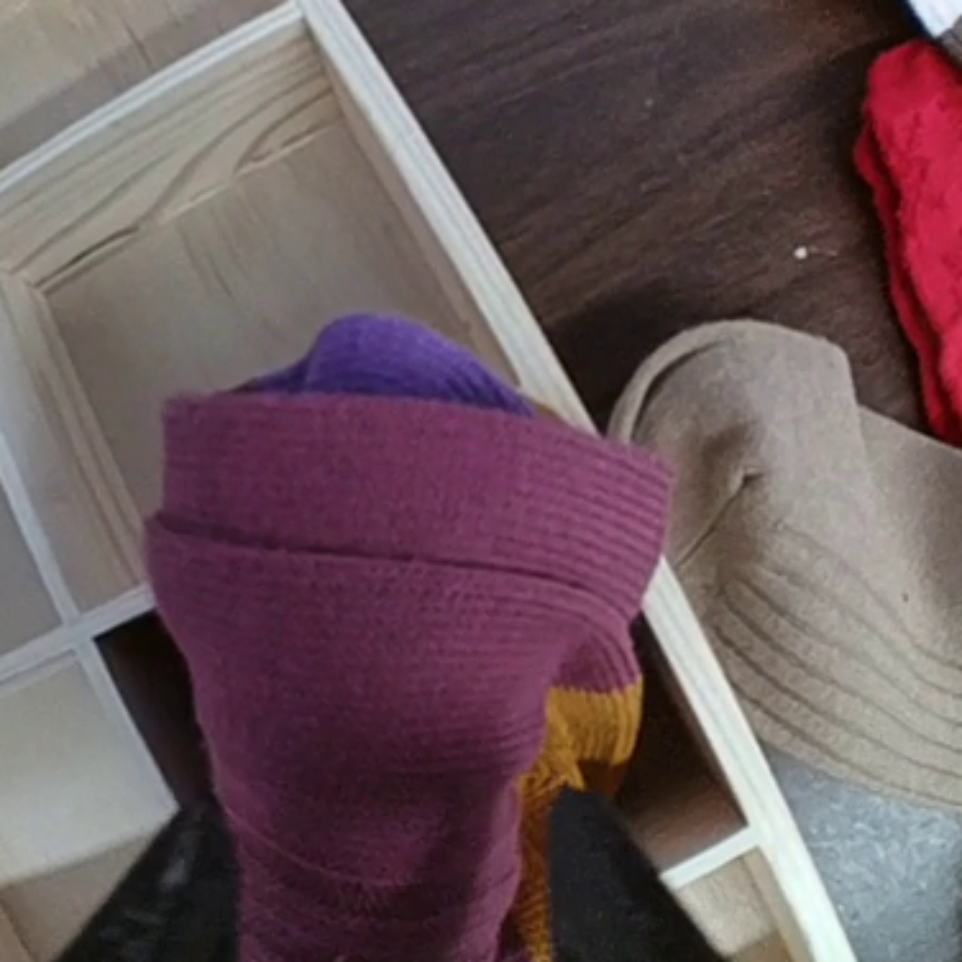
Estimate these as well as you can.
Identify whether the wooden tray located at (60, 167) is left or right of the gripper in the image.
left
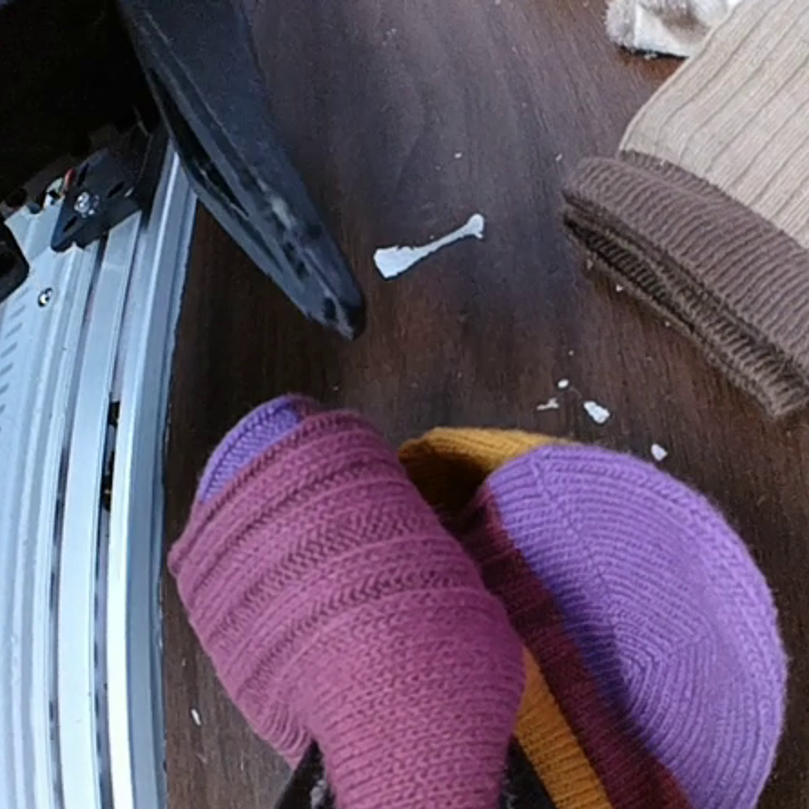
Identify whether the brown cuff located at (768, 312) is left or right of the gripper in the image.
right
